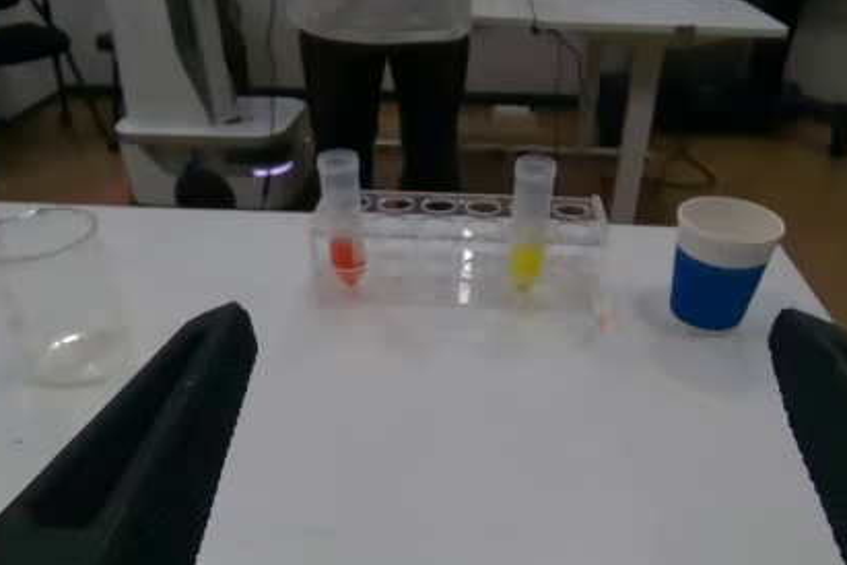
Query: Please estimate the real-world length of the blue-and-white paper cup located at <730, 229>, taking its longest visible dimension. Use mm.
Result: ~105 millimeters
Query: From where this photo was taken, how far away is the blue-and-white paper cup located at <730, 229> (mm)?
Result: ~516 millimeters
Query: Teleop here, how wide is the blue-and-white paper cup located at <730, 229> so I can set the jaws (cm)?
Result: ~6 centimeters
